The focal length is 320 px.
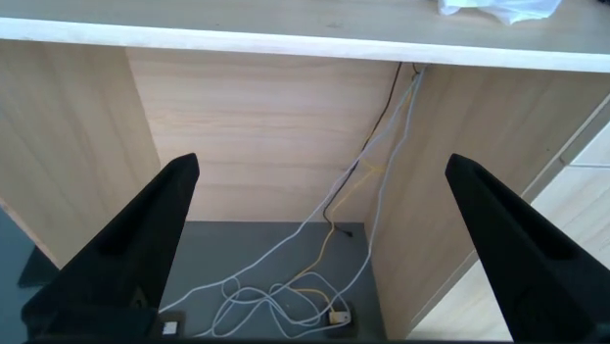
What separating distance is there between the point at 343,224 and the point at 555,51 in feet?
3.343

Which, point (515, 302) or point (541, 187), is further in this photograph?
point (541, 187)

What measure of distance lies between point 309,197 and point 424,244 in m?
0.466

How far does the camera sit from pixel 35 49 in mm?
518

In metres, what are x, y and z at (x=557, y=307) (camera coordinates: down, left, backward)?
(0.031, -0.059, -0.077)

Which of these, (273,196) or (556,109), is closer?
(556,109)

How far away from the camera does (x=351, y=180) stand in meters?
1.129

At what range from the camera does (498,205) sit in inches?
4.04

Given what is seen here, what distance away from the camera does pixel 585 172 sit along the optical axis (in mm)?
441

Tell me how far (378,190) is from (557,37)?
0.835 metres

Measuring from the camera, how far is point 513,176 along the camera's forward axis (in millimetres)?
531

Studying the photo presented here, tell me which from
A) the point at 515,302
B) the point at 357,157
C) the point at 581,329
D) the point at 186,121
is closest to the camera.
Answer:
the point at 581,329

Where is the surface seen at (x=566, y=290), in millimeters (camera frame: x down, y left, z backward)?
(27, -59, -75)

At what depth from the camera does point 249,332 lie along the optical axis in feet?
3.403

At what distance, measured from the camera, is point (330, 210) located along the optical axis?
123.7 cm

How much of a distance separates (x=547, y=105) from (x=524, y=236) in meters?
0.489

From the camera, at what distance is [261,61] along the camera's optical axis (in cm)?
82.5

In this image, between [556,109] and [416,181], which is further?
[416,181]

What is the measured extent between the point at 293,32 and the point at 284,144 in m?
0.718

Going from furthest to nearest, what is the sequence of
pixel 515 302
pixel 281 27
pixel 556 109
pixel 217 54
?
1. pixel 217 54
2. pixel 556 109
3. pixel 281 27
4. pixel 515 302

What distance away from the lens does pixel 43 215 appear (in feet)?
1.794

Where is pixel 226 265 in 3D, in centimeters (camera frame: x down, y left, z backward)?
(32.7, 27.2, -114.7)

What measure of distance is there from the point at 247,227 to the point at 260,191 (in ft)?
0.593
